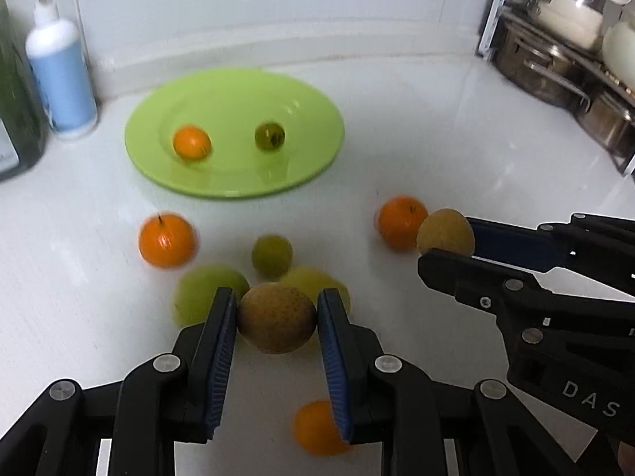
Suppose something hits the stemmed mandarin near [167, 241] on the side next to the small dark green fruit near [270, 135]. Does the stemmed mandarin near [167, 241] move right or left in the image?
Left
Suppose the stemmed mandarin near [167, 241] is rotated so it points at the small dark green fruit near [270, 135]. Does it then point right or left in the camera's view?
Right
Does moving the small orange fruit near [192, 142] to the image centre require increasing its x-coordinate?
Yes
If the image were displayed upside down on a monitor, which of the brown russet fruit near [277, 317] or the stemmed mandarin near [167, 241] would a viewer see further up the screen?
The brown russet fruit
